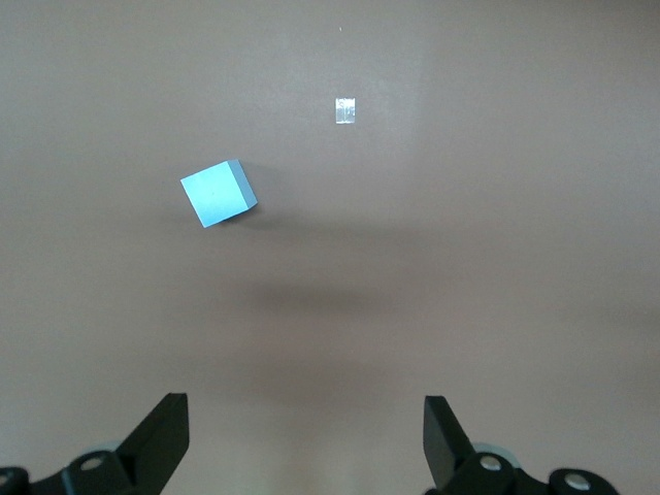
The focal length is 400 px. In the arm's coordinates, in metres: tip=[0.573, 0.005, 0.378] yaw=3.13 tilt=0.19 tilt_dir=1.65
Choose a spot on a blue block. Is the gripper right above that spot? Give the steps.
Blue block: at (219, 194)
Where the gripper would land: (319, 219)
Gap right in the picture: about -0.116 m
Gap up in the picture: about 0.045 m
Picture right, in the arm's axes = (cos(yaw), sin(yaw)) = (cos(3.13), sin(3.13)) = (-1.000, 0.012)
Picture up, in the arm's axes = (-sin(yaw), cos(yaw)) = (-0.012, -1.000)
Move = gap right * picture right + gap up * picture up = -0.116 * (-1.000, 0.012) + 0.045 * (-0.012, -1.000) = (0.115, -0.046) m
Target = tip + move = (0.573, 0.005) + (0.115, -0.046) = (0.688, -0.041) m
Length of the move = sqrt(0.115^2 + (-0.046)^2) = 0.124 m
Lined up (within 0.02 m)? 0.124 >= 0.02, so no
